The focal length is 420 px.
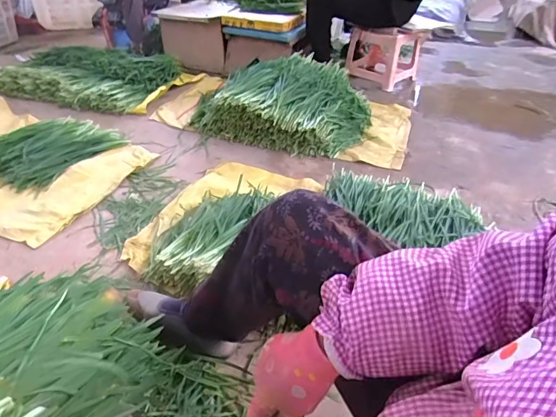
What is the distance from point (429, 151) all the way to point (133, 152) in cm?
104.9

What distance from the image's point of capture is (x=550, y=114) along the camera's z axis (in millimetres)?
1904

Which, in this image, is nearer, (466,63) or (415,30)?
(415,30)

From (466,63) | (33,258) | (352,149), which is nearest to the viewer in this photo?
(33,258)

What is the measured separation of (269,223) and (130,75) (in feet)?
4.898

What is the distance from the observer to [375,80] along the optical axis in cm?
213.3

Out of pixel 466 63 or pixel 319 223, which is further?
pixel 466 63

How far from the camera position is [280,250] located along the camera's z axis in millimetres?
499

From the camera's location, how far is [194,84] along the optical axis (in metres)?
1.927

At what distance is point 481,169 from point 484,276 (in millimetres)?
1226

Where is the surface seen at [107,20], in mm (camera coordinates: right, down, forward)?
(-930, -1022, 2220)

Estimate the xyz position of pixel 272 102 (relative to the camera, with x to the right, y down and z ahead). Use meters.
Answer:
(-0.019, -0.362, 1.444)

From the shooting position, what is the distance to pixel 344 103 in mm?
1642

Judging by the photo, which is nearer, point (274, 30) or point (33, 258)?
point (33, 258)

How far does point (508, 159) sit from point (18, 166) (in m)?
1.636

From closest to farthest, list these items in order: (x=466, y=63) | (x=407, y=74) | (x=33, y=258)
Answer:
(x=33, y=258), (x=407, y=74), (x=466, y=63)

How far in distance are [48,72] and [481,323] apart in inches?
73.22

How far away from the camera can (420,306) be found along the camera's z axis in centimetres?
38.9

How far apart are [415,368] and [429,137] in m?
1.388

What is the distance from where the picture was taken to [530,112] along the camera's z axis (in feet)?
6.312

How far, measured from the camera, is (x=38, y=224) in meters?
1.087

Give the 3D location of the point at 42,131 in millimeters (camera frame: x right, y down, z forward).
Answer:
(-813, -265, 1393)

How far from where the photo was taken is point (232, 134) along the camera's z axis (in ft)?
5.033
